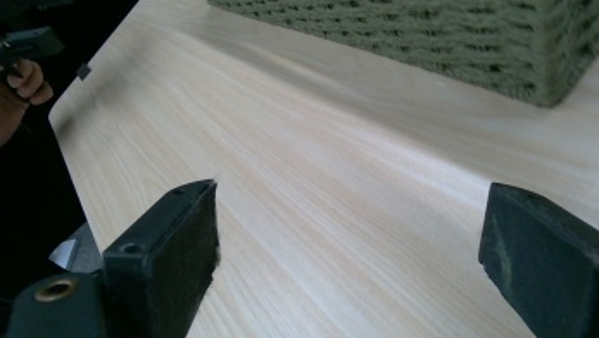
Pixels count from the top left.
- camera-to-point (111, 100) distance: 46.6 cm
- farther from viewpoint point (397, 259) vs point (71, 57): Point (71, 57)
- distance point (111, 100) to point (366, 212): 39.4 cm
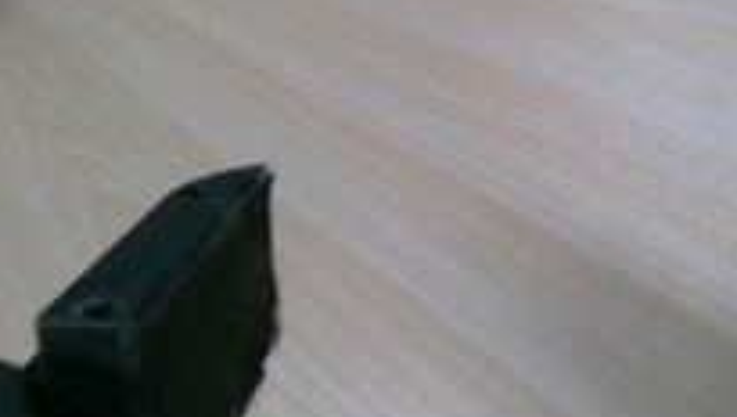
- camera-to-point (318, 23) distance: 24.3 cm
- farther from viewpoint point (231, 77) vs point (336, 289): Point (231, 77)
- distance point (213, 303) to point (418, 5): 15.3 cm
